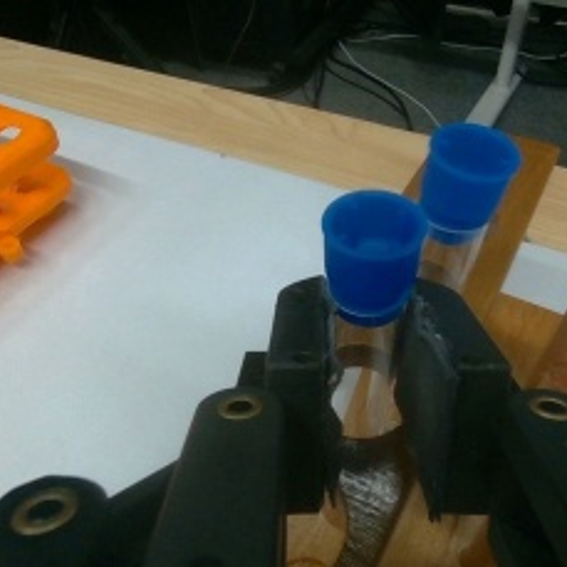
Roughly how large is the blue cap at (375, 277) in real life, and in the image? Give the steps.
Real size ~ 2.0 cm
Opposite edges: (375, 191), (375, 325)
Apparent size = 325 - 191 = 134 px
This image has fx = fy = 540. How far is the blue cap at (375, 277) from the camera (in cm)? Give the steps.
Depth = focal length * real size / apparent size = 540 * 2.0 / 134 = 8.1 cm
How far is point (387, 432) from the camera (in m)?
0.088
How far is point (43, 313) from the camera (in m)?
0.241
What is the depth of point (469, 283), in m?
0.117
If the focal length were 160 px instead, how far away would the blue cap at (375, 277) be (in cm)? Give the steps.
Depth = focal length * real size / apparent size = 160 * 2.0 / 134 = 2.4 cm
